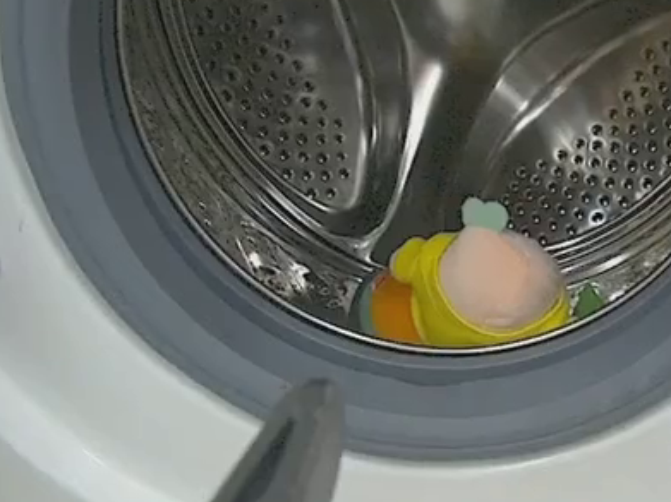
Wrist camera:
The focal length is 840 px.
How long would a straight line from the spot at pixel (604,65) to the spot at pixel (440,221) be (m)? Answer in JSON.
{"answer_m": 0.195}
what depth is the spot at pixel (373,208) at
Answer in m. Answer in JSON.
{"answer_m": 0.771}
Less than 2 m from the camera: is that where the spot at pixel (309,62) is? Answer in JSON.
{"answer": true}
Guess how far the spot at pixel (604,65) is from the lens. Answer in m. Answer in JSON.
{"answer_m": 0.691}
What's the distance from my viewpoint to the spot at pixel (431,203) (m)? Answer in JSON.
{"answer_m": 0.760}
Of the two, the spot at pixel (7,191) and the spot at pixel (246,204), which one is farther back? Answer in JSON.
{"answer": "spot at pixel (246,204)"}
what depth is the spot at pixel (440,221) at
Answer in m. Answer in JSON.
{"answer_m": 0.757}
